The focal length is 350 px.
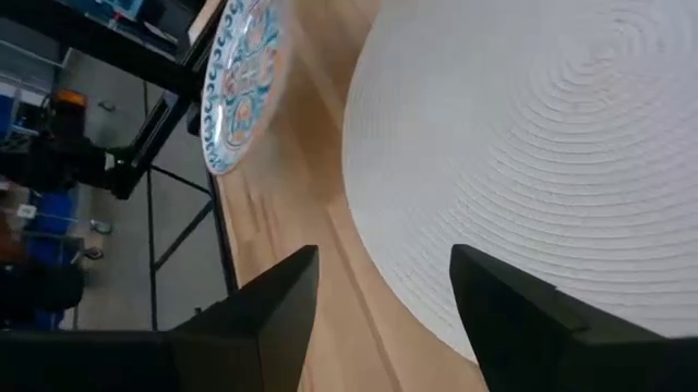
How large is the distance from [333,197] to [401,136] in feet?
0.27

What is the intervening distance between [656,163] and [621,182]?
0.01 metres

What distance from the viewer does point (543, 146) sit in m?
0.20

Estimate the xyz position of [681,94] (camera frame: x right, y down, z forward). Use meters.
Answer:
(0.153, -0.049, 0.163)

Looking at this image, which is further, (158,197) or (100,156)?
(158,197)

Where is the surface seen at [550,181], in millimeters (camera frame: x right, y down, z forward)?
(109, -10, 192)

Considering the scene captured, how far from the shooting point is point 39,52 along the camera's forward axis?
428.0cm

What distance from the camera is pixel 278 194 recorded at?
1.186ft

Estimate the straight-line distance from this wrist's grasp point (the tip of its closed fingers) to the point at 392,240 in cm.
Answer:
14.8

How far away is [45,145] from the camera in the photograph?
555mm

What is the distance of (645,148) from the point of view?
16.5 cm

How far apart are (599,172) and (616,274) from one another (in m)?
0.05

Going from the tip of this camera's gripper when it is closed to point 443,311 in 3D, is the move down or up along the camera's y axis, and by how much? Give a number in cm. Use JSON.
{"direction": "down", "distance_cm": 5.2}

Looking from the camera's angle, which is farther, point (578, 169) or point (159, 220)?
point (159, 220)

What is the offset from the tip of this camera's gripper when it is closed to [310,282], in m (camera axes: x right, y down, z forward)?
(-0.021, 0.003, -0.020)

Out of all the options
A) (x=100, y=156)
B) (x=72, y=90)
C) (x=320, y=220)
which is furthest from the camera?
(x=72, y=90)

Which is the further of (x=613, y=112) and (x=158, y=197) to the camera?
(x=158, y=197)

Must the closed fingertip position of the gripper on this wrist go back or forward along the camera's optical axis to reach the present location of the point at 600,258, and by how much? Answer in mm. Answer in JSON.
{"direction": "forward", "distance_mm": 63}

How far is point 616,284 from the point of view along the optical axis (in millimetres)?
166

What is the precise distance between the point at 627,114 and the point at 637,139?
0.59 inches

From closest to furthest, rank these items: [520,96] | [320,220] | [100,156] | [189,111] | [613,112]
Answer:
[613,112] → [520,96] → [320,220] → [189,111] → [100,156]

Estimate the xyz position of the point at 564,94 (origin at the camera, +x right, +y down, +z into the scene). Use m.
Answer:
(0.119, -0.059, 0.196)

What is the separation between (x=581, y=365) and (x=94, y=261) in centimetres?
398.6

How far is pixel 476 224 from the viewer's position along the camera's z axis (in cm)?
21.7

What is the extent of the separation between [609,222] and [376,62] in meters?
0.21

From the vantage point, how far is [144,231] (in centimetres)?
259.2

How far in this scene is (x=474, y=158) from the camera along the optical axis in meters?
0.23
